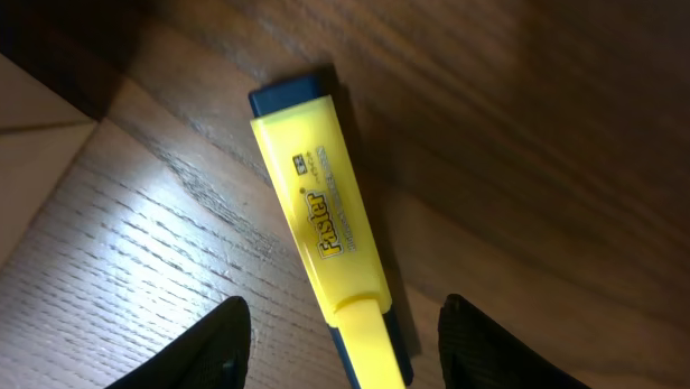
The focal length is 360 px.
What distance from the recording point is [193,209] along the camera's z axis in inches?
4.94

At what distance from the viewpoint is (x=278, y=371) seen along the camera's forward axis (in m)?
0.145

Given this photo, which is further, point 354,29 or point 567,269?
point 567,269

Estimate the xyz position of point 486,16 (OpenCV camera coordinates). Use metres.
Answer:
(0.045, -0.056, 0.114)

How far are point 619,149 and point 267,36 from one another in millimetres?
127

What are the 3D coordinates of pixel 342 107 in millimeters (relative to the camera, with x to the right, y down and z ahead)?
(-1, -29, 119)

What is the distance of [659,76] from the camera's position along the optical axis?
12.2cm

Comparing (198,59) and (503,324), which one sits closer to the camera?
(198,59)

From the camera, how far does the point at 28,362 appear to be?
0.138 m

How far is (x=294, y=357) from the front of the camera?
14.3cm

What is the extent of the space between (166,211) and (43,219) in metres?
0.043

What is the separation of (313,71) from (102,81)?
6.7 cm

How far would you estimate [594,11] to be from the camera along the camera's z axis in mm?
115

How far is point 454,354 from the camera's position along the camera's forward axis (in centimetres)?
8.3

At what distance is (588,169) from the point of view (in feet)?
0.424

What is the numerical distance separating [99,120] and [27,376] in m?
0.107

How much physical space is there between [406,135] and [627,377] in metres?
0.142

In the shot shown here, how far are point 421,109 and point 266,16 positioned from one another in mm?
57

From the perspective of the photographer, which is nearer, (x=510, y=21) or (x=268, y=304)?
(x=510, y=21)

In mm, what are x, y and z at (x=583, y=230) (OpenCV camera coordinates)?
(88, 13, 135)

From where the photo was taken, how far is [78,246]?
12.7cm
